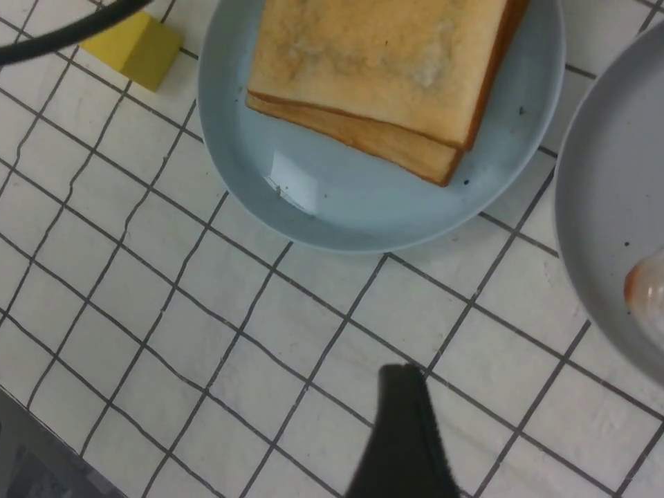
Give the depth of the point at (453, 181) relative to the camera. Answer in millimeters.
It's about 320 millimeters away.
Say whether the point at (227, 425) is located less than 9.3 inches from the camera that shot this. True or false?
False.
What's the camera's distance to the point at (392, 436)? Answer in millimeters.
Maybe 88 millimeters.
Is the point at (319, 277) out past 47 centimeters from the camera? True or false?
False.
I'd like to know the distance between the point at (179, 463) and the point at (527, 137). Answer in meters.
My estimate is 0.253 meters.
